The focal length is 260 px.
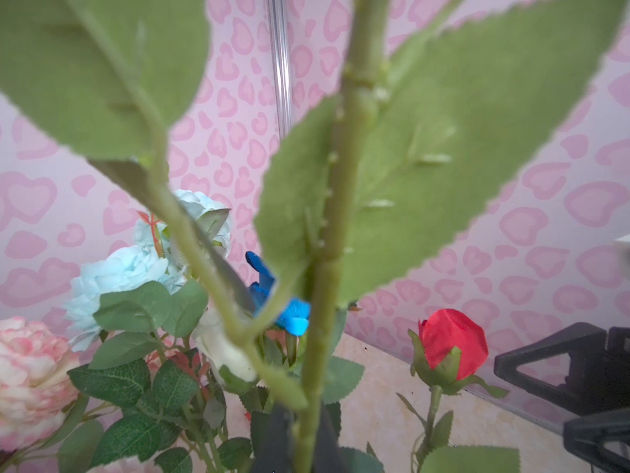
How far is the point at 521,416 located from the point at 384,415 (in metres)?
0.294

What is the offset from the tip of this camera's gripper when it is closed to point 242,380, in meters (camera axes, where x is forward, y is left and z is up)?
(0.078, 0.041, -0.038)

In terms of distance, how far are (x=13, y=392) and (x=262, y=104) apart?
71.2 centimetres

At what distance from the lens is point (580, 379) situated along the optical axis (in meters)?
0.219

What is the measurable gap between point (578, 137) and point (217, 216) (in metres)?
0.585

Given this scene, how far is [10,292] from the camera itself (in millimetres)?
382

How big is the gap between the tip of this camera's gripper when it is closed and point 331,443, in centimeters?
3.2

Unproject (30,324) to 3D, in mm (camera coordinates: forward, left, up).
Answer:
(166, 194, -56)

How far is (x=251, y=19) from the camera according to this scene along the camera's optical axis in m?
0.646

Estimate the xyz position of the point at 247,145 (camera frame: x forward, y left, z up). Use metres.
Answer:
(0.696, 0.183, 0.228)

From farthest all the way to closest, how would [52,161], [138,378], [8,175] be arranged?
[52,161] → [8,175] → [138,378]

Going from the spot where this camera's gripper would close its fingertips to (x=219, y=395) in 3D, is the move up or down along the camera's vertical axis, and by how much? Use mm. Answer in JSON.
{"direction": "down", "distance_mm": 63}

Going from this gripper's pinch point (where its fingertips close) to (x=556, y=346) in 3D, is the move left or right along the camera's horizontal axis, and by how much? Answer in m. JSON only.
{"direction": "right", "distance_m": 0.193}

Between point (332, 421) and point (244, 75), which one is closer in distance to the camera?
point (332, 421)

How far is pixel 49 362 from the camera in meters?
0.152

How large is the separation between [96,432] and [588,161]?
0.704m

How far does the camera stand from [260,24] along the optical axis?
67.1cm

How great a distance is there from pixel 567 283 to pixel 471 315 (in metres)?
0.183

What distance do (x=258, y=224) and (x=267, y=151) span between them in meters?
0.733

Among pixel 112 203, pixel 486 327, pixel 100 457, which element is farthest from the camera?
pixel 486 327

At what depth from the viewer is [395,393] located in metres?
0.629

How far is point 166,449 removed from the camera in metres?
0.179

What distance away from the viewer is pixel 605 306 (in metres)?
0.509

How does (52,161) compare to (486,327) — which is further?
(486,327)

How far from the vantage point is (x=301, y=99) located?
73.8cm

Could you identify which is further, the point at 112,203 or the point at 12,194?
the point at 112,203

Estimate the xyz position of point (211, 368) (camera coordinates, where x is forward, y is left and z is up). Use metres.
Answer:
(0.178, 0.072, -0.085)
